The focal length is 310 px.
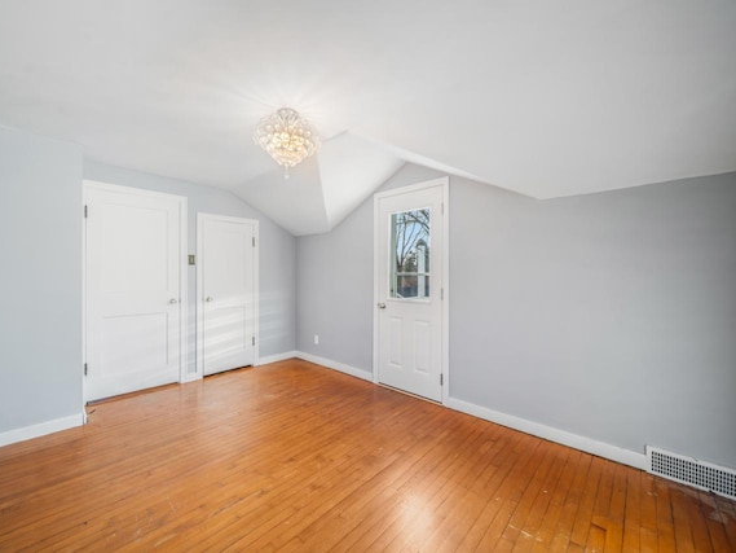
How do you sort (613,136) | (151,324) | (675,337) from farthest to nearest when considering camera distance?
1. (151,324)
2. (675,337)
3. (613,136)

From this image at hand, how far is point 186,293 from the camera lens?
3.71 metres

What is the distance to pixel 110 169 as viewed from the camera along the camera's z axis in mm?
3114

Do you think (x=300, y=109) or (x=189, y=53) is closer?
(x=189, y=53)

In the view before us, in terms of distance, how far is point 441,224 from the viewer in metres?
3.15

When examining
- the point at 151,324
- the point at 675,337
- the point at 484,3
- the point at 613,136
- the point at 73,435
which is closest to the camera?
the point at 484,3

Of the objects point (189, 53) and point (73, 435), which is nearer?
point (189, 53)

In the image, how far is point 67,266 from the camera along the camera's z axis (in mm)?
2588

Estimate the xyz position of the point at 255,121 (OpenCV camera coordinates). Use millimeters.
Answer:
(-825, -1132, 2262)

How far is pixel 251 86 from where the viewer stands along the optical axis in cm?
182

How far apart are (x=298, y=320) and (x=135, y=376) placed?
6.96 ft

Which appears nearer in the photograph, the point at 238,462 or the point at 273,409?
the point at 238,462

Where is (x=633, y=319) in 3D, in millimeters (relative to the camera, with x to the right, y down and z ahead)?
(1850, 298, 2212)

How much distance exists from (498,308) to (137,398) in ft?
12.2

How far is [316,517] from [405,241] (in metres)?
2.58

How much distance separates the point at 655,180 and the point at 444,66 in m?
1.68

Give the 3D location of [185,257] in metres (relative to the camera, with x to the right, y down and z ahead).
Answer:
(-2.18, -0.23, 3.68)

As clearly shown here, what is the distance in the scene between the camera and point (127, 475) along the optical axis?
1995mm

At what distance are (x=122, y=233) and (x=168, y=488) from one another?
8.45 feet

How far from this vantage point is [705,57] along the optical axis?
47.7 inches

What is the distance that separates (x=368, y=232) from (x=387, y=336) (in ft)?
4.20

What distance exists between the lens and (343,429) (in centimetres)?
265

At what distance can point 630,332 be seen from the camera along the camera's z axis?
2.22m
